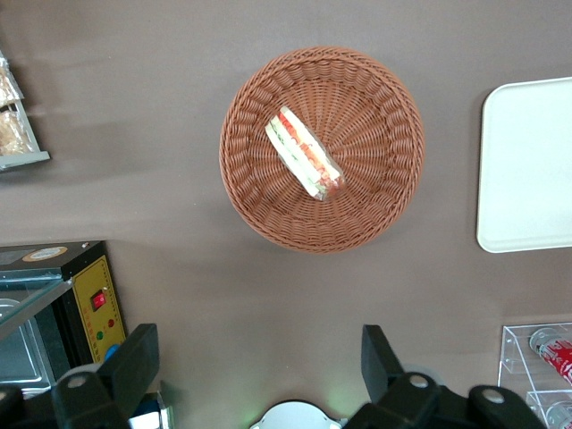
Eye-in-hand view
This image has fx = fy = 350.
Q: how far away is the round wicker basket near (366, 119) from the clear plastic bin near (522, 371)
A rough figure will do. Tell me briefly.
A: 55 cm
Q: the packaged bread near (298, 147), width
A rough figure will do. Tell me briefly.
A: Approximately 5 cm.
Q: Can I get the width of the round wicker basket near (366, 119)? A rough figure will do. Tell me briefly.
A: Around 29 cm across.
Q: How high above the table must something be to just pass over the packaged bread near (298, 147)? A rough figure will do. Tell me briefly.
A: Its top is 13 cm up.
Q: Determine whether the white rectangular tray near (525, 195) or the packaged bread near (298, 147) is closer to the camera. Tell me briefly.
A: The packaged bread is closer to the camera.
